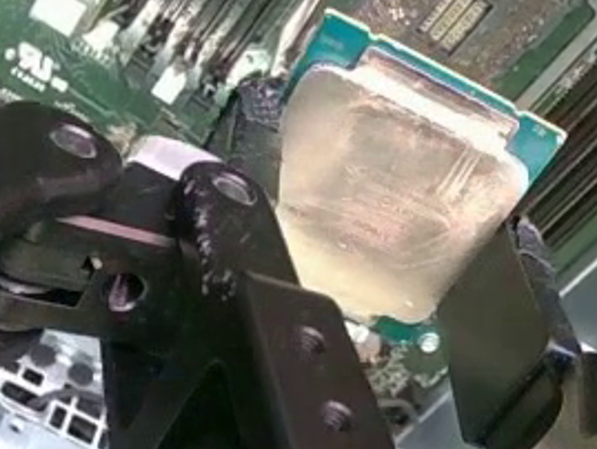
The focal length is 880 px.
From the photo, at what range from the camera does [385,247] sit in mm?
151

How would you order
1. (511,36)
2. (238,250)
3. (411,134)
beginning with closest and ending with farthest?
(238,250) < (411,134) < (511,36)

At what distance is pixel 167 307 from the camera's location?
11.1 cm

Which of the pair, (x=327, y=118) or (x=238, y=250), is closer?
(x=238, y=250)

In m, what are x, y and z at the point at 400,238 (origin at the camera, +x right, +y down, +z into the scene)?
(0.017, 0.003, 0.150)

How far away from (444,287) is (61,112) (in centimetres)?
7.7

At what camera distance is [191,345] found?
9.7 centimetres

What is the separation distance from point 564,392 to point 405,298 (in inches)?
1.74

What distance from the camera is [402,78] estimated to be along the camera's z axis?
14.2cm

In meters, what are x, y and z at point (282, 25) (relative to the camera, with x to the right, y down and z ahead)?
(-0.004, -0.058, 0.262)

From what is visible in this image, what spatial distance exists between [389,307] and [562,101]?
14.2cm

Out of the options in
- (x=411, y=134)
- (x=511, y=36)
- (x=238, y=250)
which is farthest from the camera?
(x=511, y=36)

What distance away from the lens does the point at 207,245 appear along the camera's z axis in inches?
3.93

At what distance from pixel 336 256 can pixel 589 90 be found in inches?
5.91

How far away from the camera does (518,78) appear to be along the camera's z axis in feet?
0.88

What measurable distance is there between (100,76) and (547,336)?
0.622 ft

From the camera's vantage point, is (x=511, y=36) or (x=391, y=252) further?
(x=511, y=36)

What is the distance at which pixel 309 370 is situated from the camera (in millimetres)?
82

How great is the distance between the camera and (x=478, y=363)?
138mm

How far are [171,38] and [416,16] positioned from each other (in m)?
0.07

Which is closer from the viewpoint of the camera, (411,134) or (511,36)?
(411,134)

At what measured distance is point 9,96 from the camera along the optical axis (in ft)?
0.92

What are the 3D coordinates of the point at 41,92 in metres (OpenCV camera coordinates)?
(-0.081, -0.041, 0.280)
